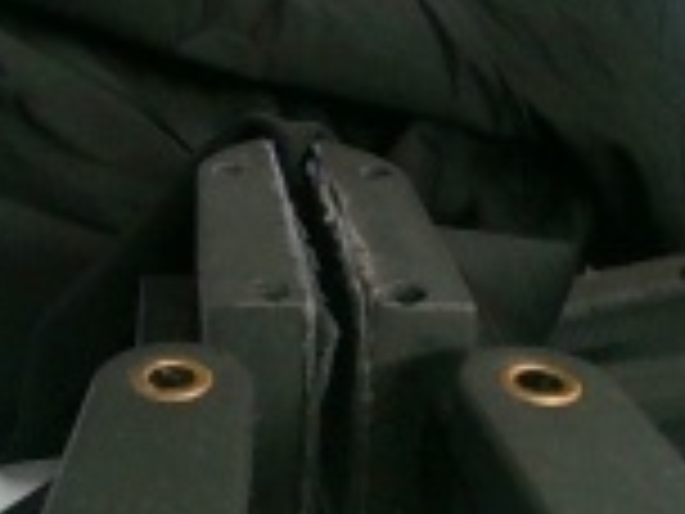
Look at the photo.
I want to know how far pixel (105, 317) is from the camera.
13.0 centimetres
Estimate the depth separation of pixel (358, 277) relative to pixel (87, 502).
2.8 centimetres
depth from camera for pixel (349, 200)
10.3 centimetres
